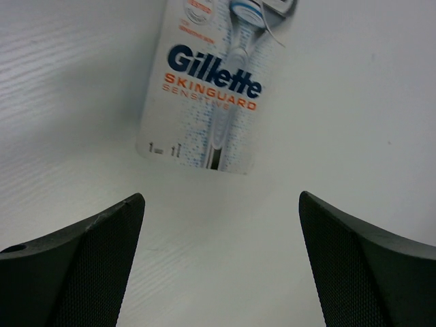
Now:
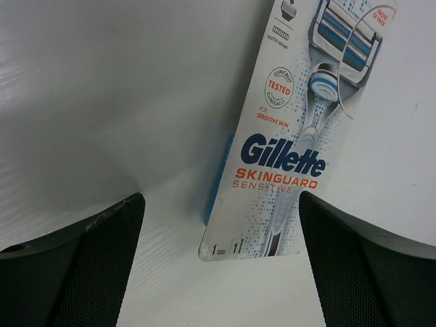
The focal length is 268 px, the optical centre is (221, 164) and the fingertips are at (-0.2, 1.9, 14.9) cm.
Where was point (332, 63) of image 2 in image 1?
out of view
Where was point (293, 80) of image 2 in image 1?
[212, 0]
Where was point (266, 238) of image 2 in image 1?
[205, 149]
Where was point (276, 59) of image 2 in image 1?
out of view
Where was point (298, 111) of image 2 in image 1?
[222, 30]
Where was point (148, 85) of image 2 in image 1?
out of view
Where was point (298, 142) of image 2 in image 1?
[228, 61]
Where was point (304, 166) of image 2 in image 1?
[239, 85]
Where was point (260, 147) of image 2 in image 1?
[187, 58]
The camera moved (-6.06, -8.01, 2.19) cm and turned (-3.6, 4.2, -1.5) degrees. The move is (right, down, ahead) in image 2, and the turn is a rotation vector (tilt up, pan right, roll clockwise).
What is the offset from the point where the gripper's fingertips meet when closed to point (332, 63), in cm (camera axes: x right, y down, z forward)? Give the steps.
Same point in image 1: out of view, so can't triangulate
Depth ≈ 17.6 cm
Right of the camera = (x - centre x) × depth / focal length = (332 - 221) × 17.6 / 268 = 7.3 cm
Down from the camera = (y - centre y) × depth / focal length = (63 - 164) × 17.6 / 268 = -6.6 cm
Offset = (right, down, depth) - fingertips = (7.3, -6.6, 17.6) - (-0.2, 1.9, 14.9) = (7.5, -8.5, 2.7) cm
Between the fingers? no
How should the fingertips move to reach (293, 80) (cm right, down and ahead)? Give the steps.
Same point in image 1: (212, 0)
Lens distortion: small
Corrected for the turn = (212, 0) rotated by (3.6, -4.2, 1.5) degrees = (196, -25)
Parallax in y = -25 - 80 = -105 px
Pixels from centre = -25 - 164 = -189 px
Depth = (focal length × move down - pixels from centre × move ahead) / parallax = (268 × (-8.01) - (-189) × 2.19) / (-105) = (-2146.68 - (-413.91)) / (-105) = -1732.77 / (-105) = 16.5 cm
Right of the camera = (x - centre x) × depth / focal length = (293 - 221) × 16.5 / 268 = 4.4 cm
Down from the camera = (y - centre y) × depth / focal length = (80 - 164) × 16.5 / 268 = -5.2 cm
Offset = (right, down, depth) - fingertips = (4.4, -5.2, 16.5) - (-0.2, 1.9, 14.9) = (4.6, -7.1, 1.6) cm
Between the fingers? no
